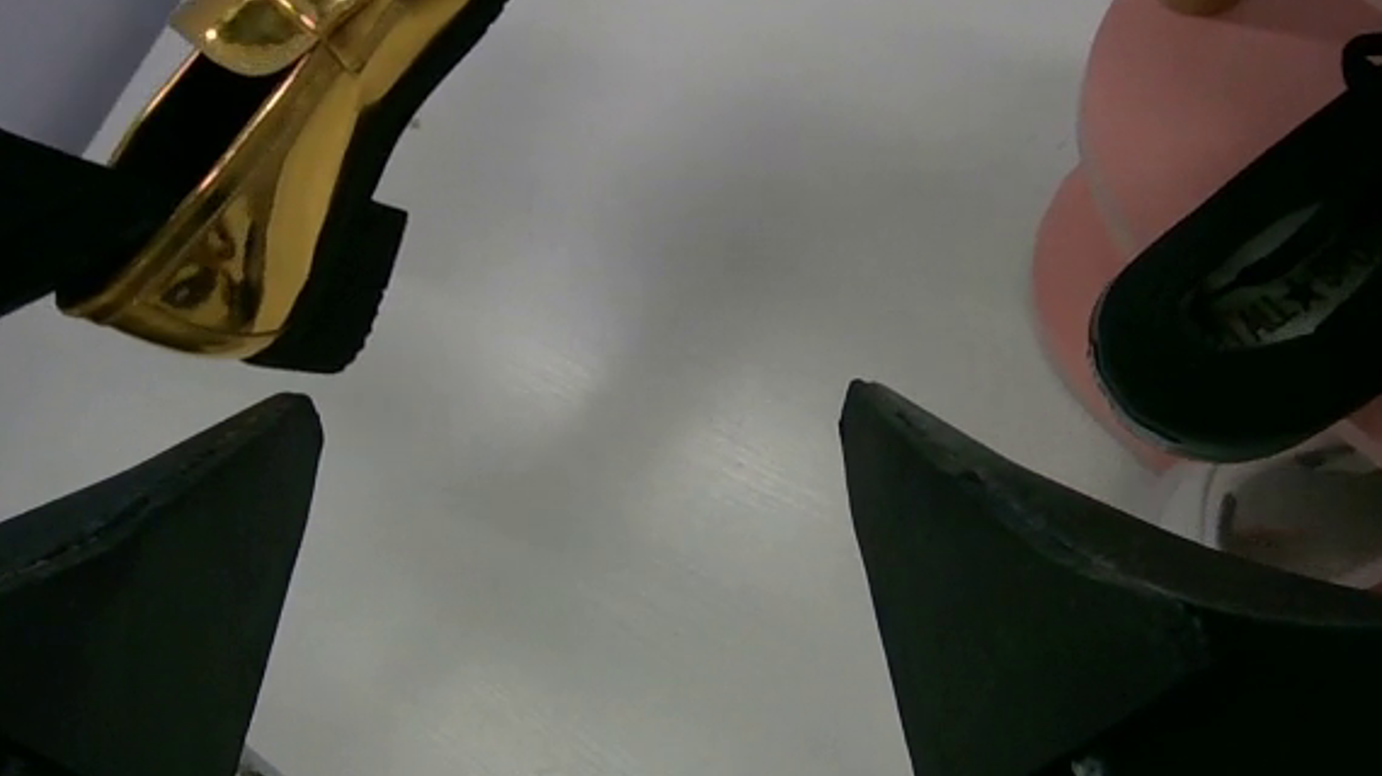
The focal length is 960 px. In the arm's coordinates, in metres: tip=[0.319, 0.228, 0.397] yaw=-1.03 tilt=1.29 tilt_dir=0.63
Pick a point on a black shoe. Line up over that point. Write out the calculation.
Black shoe: pixel (1240, 331)
Spot straight below the gripper: (828, 600)
Gap right in the image ≈ 0.133 m
Gap up in the image ≈ 0.040 m
Image right, in the arm's axes = (cos(yaw), sin(yaw)) = (cos(-1.03), sin(-1.03)) = (0.515, -0.857)
Image up, in the arm's axes = (-sin(yaw), cos(yaw)) = (0.857, 0.515)
Move = gap right * image right + gap up * image up = 0.133 * (0.515, -0.857) + 0.040 * (0.857, 0.515) = (0.103, -0.093) m
Target = tip + move = (0.319, 0.228) + (0.103, -0.093) = (0.422, 0.135) m
Distance to move = sqrt(0.103^2 + (-0.093)^2) = 0.139 m
Lined up before the move (within 0.02 m)? 0.139 >= 0.02, so no
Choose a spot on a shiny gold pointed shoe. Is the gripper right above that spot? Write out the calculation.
Shiny gold pointed shoe: pixel (333, 23)
Spot straight below the gripper: (828, 600)
Gap right in the image ≈ -0.104 m
Gap up in the image ≈ 0.150 m
Image right, in the arm's axes = (cos(yaw), sin(yaw)) = (cos(-1.03), sin(-1.03)) = (0.515, -0.857)
Image up, in the arm's axes = (-sin(yaw), cos(yaw)) = (0.857, 0.515)
Move = gap right * image right + gap up * image up = -0.104 * (0.515, -0.857) + 0.150 * (0.857, 0.515) = (0.075, 0.166) m
Target = tip + move = (0.319, 0.228) + (0.075, 0.166) = (0.394, 0.394) m
Distance to move = sqrt(0.075^2 + 0.166^2) = 0.182 m
Lined up (within 0.02 m)? 0.182 >= 0.02, so no
